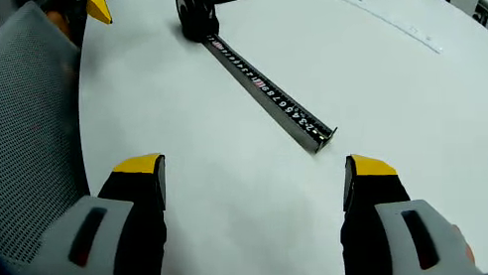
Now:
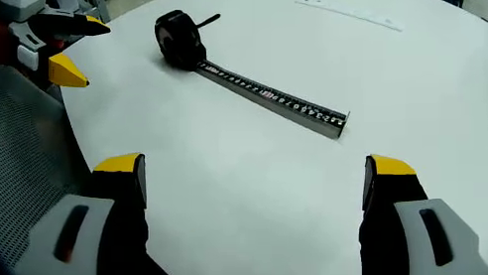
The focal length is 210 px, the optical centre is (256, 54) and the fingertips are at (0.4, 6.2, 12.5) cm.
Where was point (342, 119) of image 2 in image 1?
[326, 133]
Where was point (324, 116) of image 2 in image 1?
[308, 124]
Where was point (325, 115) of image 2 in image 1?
[309, 123]
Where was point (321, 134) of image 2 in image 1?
[300, 144]
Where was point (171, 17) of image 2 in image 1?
out of view
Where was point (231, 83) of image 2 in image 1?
[230, 63]
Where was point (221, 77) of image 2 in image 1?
[223, 55]
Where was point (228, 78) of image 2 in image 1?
[229, 57]
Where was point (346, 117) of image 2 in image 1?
[332, 133]
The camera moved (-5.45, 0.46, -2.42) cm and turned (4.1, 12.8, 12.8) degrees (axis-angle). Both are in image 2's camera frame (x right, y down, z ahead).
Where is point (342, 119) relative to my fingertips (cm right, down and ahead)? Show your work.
Match in image 1: (326, 133)
Lens distortion: significant, but it mostly cancels in the depth
Corrected for the turn = (326, 133) rotated by (-4.1, -12.8, -12.8) degrees = (295, 133)
Parallax in x = 295 - 342 = -47 px
Pixels from centre = 295 - 256 = 39 px
Depth = (focal length * move right - pixels from centre * move ahead) / parallax = (210 * (-5.45) - 39 * (-2.42)) / (-47) = (-1144.5 - (-94.38)) / (-47) = -1050.12 / (-47) = 22.3 cm
Right of the camera: about 10.1 cm
Down from the camera: about 7.5 cm
Offset = (right, down, depth) - fingertips = (10.1, 7.5, 22.3) - (0.4, 6.2, 12.5) = (9.7, 1.3, 9.8) cm
Between the fingers? no
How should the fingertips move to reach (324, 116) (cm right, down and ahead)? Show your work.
Match in image 1: (308, 124)
Lens distortion: small
Corrected for the turn = (308, 124) rotated by (-4.1, -12.8, -12.8) degrees = (277, 130)
Parallax in x = 277 - 324 = -47 px
Pixels from centre = 277 - 256 = 21 px
Depth = (focal length * move right - pixels from centre * move ahead) / parallax = (210 * (-5.45) - 21 * (-2.42)) / (-47) = (-1144.5 - (-50.82)) / (-47) = -1093.68 / (-47) = 23.3 cm
Right of the camera: about 8.1 cm
Down from the camera: about 7.3 cm
Offset = (right, down, depth) - fingertips = (8.1, 7.3, 23.3) - (0.4, 6.2, 12.5) = (7.7, 1.1, 10.8) cm
Between the fingers? no
